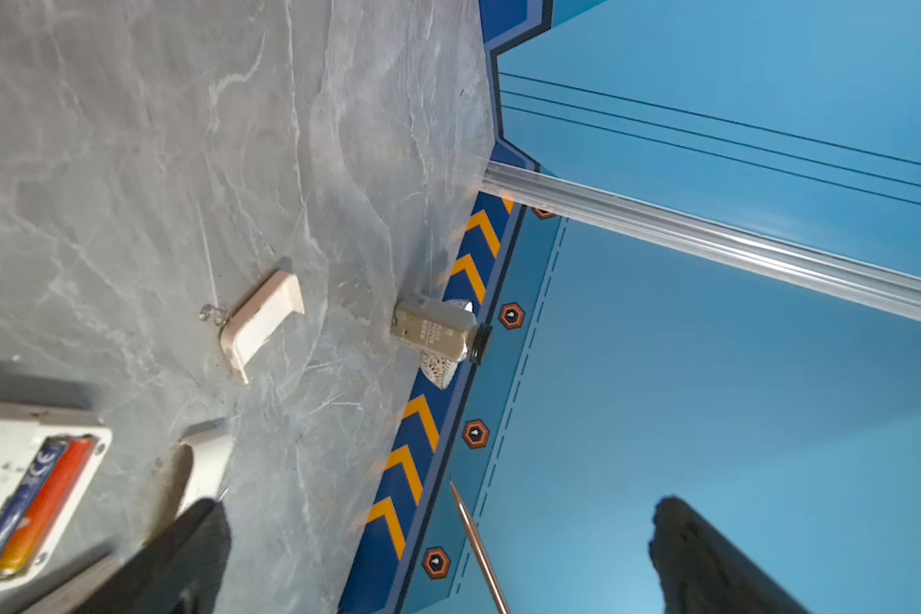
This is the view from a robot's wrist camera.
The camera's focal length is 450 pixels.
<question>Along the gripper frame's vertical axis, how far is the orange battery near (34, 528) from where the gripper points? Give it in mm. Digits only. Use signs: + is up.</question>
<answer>-57</answer>
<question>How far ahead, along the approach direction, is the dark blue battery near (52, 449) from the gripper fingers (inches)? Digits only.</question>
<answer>1.9</answer>
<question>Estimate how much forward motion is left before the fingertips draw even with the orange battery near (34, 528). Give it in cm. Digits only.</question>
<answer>4.1</answer>
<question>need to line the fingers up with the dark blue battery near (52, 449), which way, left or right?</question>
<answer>left</answer>
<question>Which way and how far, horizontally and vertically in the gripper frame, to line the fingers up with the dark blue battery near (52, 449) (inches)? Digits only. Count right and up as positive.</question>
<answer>(-5.1, -1.2)</answer>
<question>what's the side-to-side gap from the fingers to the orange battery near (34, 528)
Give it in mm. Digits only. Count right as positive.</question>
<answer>-138</answer>
